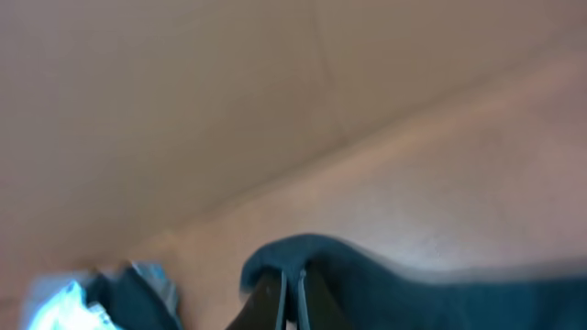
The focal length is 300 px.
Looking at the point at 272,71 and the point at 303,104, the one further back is the point at 303,104.
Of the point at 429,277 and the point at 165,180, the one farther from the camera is the point at 165,180.
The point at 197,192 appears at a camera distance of 61.9 cm.
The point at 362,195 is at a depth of 59.5 cm.
